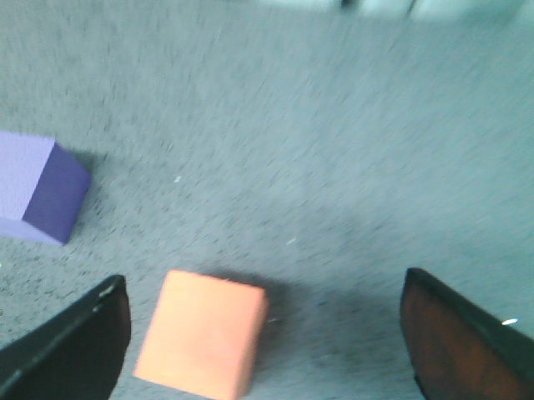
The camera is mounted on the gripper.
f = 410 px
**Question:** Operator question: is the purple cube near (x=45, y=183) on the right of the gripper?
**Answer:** no

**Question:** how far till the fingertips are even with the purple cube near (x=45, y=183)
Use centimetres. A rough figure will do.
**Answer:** about 17 centimetres

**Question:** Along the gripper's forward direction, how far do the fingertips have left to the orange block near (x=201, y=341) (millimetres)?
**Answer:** about 91 millimetres

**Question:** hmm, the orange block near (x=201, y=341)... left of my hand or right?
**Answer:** left

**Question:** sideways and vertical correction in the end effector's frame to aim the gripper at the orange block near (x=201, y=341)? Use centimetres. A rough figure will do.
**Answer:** left: 4 centimetres, down: 9 centimetres

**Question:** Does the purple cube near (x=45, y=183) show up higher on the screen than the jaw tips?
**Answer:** yes

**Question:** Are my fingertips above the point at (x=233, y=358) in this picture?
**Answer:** yes

